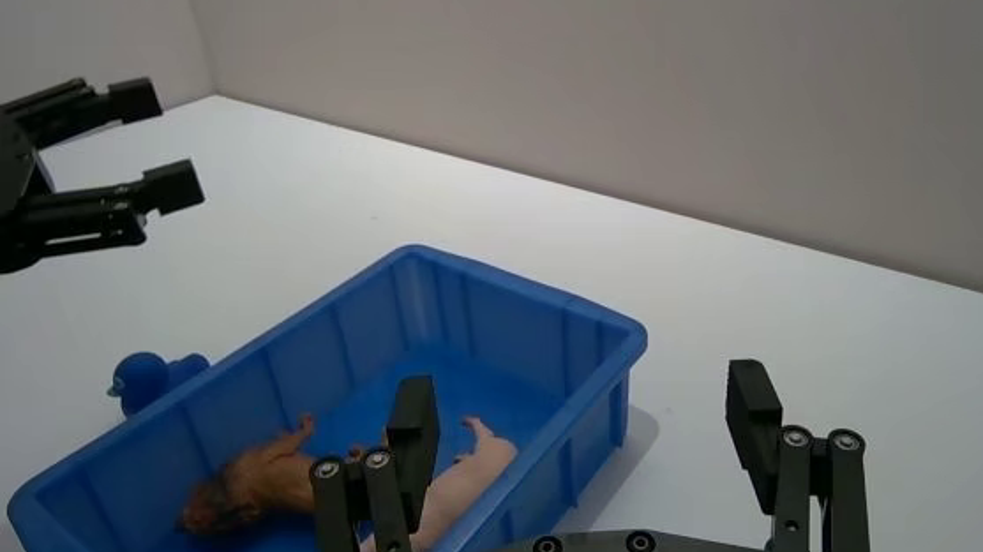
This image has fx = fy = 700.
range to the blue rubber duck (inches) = 15.5
